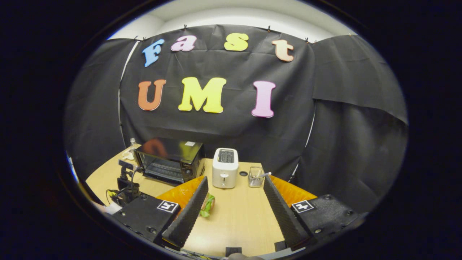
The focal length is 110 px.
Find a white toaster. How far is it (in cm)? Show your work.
Position in the image: (225, 165)
Endpoints: (212, 168), (237, 168)
Apparent span = 237 - 212 = 25 px
True span ≈ 11.5 cm
Depth = focal length * true span / apparent span = 110 * 11.5 / 25 = 50.6 cm
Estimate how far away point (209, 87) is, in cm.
76.9
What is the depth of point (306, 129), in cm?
80.9
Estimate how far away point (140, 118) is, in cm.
79.2
